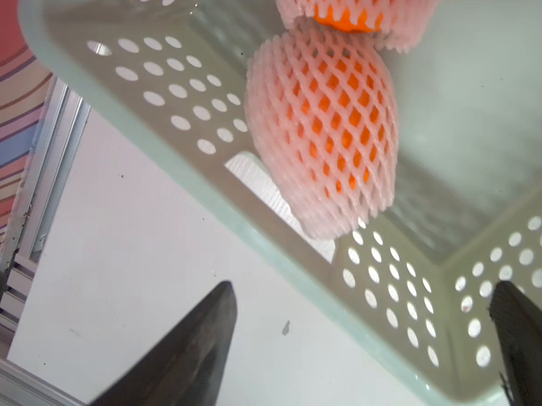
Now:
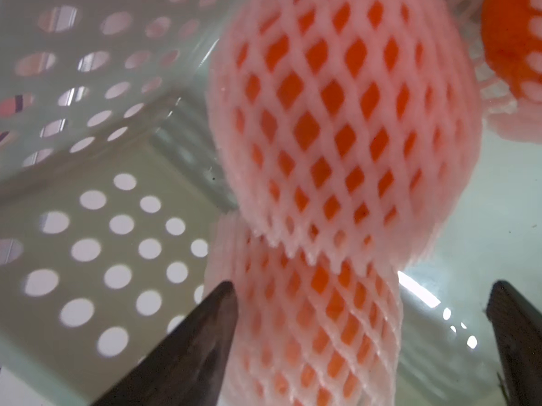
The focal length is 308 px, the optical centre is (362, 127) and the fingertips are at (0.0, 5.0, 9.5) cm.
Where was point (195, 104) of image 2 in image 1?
out of view
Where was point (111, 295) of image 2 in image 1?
[175, 100]
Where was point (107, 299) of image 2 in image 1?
[173, 101]
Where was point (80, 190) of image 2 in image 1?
[143, 35]
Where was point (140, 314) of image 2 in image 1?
[196, 116]
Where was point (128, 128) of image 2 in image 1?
out of view
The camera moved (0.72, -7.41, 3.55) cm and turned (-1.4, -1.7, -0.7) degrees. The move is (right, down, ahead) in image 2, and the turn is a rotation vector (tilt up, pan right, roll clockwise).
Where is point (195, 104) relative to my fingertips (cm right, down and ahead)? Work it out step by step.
In image 1: out of view, so can't triangulate
Depth ≈ 14.8 cm
Right of the camera = (x - centre x) * depth / focal length = (195 - 362) * 14.8 / 308 = -8.0 cm
Down from the camera = (y - centre y) * depth / focal length = (104 - 127) * 14.8 / 308 = -1.1 cm
From the fingertips = (right, down, depth) - fingertips = (-8.0, -1.1, 14.8) - (0.0, 5.0, 9.5) = (-8.0, -6.1, 5.3) cm
Would the fingertips close on that exact spot? no
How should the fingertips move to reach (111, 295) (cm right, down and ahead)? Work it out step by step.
In image 1: (175, 100)
Lens distortion: small
Without the rotation = (175, 100) rotated by (1.4, 1.7, 0.7) degrees = (187, 91)
Shift in y = 91 - 295 = -204 px
Pixels from centre = 91 - 127 = -36 px
Depth = (focal length * move down - pixels from centre * move ahead) / shift = (308 * (-7.41) - (-36) * 3.55) / (-204) = (-2282.28 - (-127.8)) / (-204) = -2154.48 / (-204) = 10.6 cm
Right of the camera ≈ -8.7 cm
Down from the camera ≈ 5.5 cm
From the fingertips = (right, down, depth) - fingertips = (-8.7, 5.5, 10.6) - (0.0, 5.0, 9.5) = (-8.7, 0.5, 1.1) cm
Would the fingertips close on that exact spot? no
